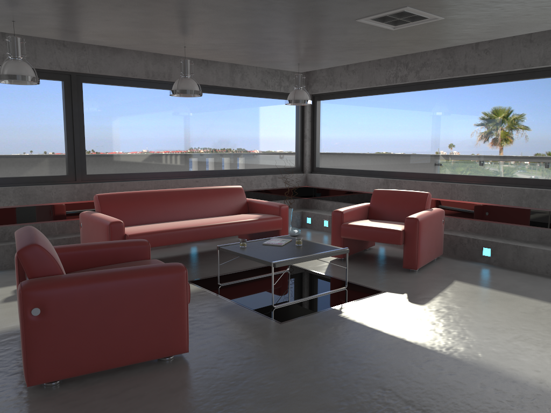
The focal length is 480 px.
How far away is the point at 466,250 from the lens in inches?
249

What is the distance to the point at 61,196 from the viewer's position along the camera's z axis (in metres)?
6.38

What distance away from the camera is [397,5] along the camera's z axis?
12.9 feet

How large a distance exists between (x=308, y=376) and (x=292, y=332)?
753 millimetres

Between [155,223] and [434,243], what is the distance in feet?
11.6

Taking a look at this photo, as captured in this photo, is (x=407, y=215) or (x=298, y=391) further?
(x=407, y=215)

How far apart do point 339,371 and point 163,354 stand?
47.1 inches

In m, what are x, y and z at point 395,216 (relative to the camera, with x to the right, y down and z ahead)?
(1.63, 0.14, 6.48)

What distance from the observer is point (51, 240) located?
6051mm

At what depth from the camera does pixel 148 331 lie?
125 inches

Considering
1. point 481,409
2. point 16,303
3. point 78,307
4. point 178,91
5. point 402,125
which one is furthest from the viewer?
point 402,125

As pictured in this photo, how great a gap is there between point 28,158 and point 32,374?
13.5ft

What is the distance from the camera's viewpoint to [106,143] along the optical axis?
6.84 m

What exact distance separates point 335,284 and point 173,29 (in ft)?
10.3

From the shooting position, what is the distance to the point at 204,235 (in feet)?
19.3

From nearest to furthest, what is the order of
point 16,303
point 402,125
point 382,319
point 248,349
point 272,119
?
point 248,349
point 382,319
point 16,303
point 402,125
point 272,119

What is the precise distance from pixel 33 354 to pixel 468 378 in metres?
2.72

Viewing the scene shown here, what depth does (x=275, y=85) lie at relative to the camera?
8.48 meters

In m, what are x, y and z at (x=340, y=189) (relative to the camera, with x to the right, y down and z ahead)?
(1.17, -0.30, 8.51)

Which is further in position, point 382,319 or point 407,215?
point 407,215

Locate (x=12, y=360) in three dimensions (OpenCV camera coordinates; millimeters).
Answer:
(-1829, 1073, 3320)

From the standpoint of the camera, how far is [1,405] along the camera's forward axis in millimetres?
2749

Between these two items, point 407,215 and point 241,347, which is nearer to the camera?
point 241,347
